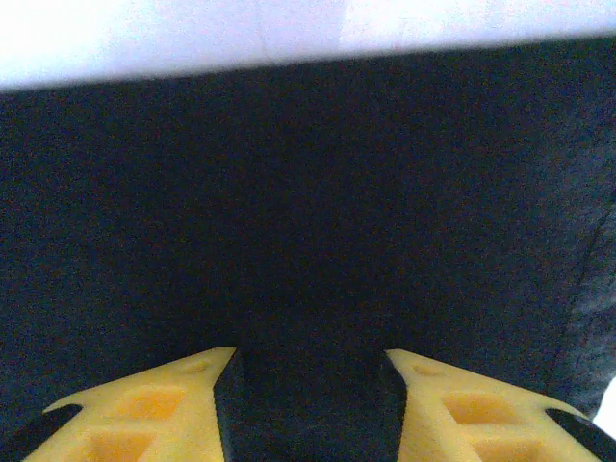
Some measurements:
**Question:** From where this photo was taken, how far away is point (487, 24)?
**Answer:** 6.4 centimetres.

**Question:** Say the depth of point (436, 284).
**Answer:** 8.6 centimetres.

**Question:** Which lies at a shorter distance from the camera: point (287, 348) or point (217, 27)?
**Answer:** Point (217, 27).

**Question:** How far apart are point (182, 153) and point (217, 27) in real space, point to point?
**Answer:** 2.4 centimetres.

**Question:** What distance separates point (560, 169) from the camera?
**Answer:** 7.5 centimetres.

**Question:** Looking at this photo, what's the depth of point (182, 153)?
**Answer:** 7.4 centimetres.

